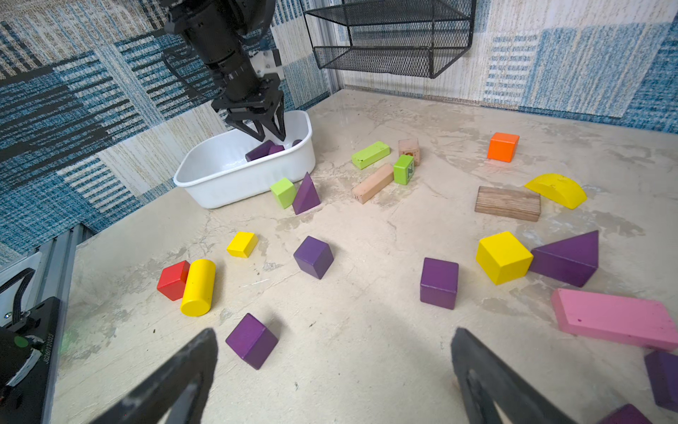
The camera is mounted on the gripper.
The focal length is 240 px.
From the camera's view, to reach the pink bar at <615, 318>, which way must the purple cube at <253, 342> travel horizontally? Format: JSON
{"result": "right"}
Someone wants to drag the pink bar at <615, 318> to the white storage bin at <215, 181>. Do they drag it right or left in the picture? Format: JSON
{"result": "left"}
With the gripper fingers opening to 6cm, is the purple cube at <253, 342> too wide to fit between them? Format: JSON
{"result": false}
